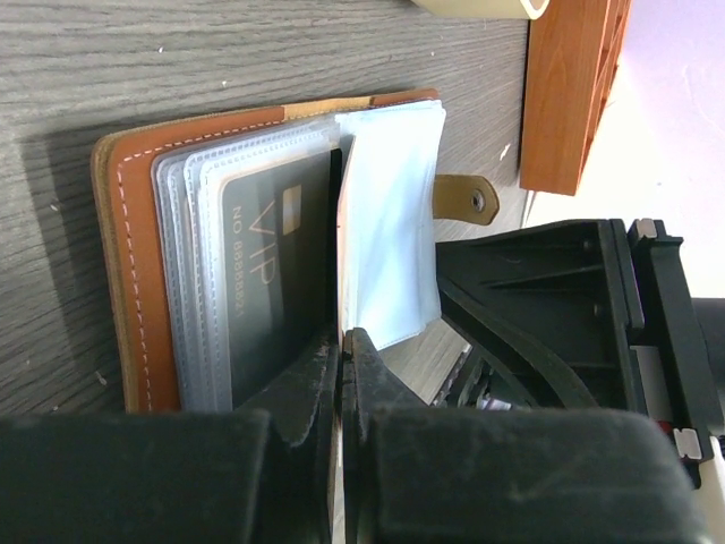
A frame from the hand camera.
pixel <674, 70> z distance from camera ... 572 millimeters
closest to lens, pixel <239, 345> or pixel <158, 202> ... pixel <158, 202>
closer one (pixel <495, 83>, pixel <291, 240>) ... pixel <291, 240>
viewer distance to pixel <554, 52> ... 358 millimeters
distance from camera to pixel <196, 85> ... 100 millimeters
